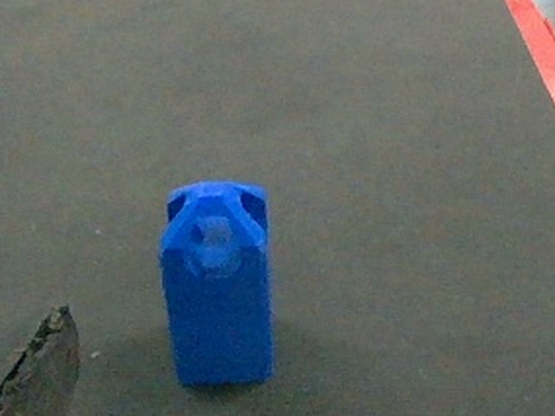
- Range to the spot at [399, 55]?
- 70 cm.
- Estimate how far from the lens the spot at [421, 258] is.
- About 45 cm from the camera.
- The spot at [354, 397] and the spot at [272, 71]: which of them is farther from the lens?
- The spot at [272, 71] sits farther back.
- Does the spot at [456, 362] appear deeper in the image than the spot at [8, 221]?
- Nope.
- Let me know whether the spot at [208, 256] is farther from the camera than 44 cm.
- Nope.
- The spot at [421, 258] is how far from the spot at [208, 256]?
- I'd say 16 cm.
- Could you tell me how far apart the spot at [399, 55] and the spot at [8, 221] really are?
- Estimated: 38 cm.
